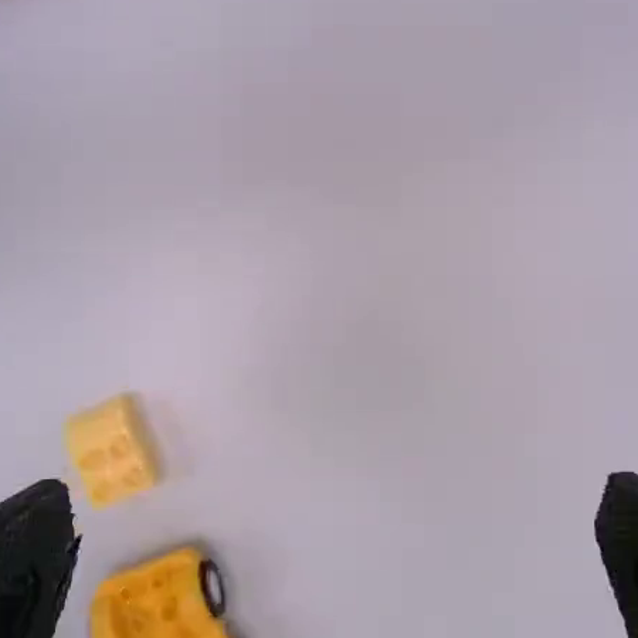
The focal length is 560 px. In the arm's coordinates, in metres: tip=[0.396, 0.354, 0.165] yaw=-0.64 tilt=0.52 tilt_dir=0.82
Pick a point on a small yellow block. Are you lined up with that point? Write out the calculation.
Small yellow block: pixel (111, 454)
Spot straight below the gripper: (317, 393)
Gap right in the picture: about -0.100 m
Gap up in the picture: about -0.026 m
Picture right, in the arm's axes = (cos(yaw), sin(yaw)) = (cos(-0.64), sin(-0.64)) = (0.802, -0.597)
Picture up, in the arm's axes = (-sin(yaw), cos(yaw)) = (0.597, 0.802)
Move = gap right * picture right + gap up * picture up = -0.100 * (0.802, -0.597) + (-0.026) * (0.597, 0.802) = (-0.096, 0.039) m
Target = tip + move = (0.396, 0.354) + (-0.096, 0.039) = (0.300, 0.393) m
Length of the move = sqrt((-0.096)^2 + 0.039^2) = 0.104 m
Lined up (within 0.02 m)? 0.104 >= 0.02, so no
